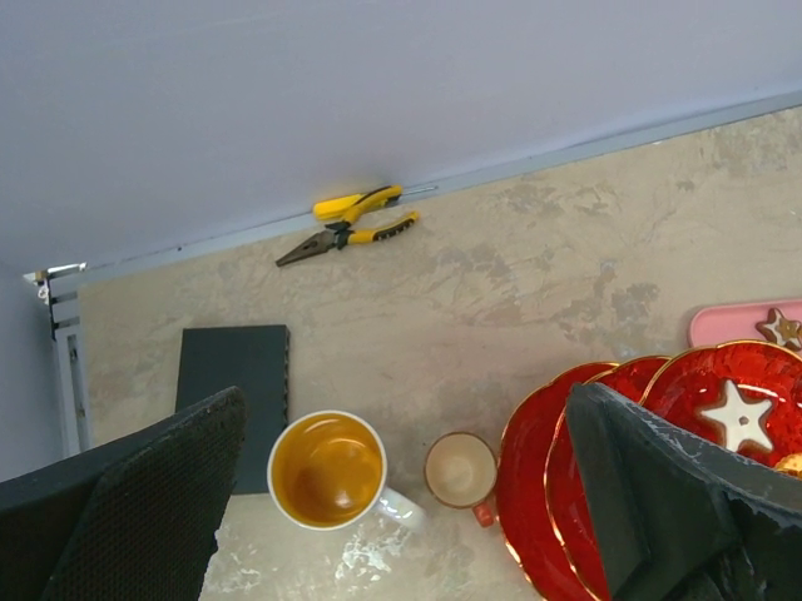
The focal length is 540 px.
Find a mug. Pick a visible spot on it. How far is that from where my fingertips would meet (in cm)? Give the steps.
Where the fingertips would meet: pixel (415, 396), depth ≈ 14.8 cm
Mug: pixel (460, 460), depth ≈ 51.8 cm
Ahead = object depth - fingertip depth = 51.8 - 14.8 = 37.0 cm
Right of the fingertips ≈ 2.4 cm
Down from the fingertips ≈ 12.4 cm
Straight-line distance = √(ahead² + right² + down²) = √(37.0² + 2.4² + 12.4²) = 39.1 cm
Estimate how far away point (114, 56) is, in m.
0.393
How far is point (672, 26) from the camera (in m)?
0.559
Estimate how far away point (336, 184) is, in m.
0.603
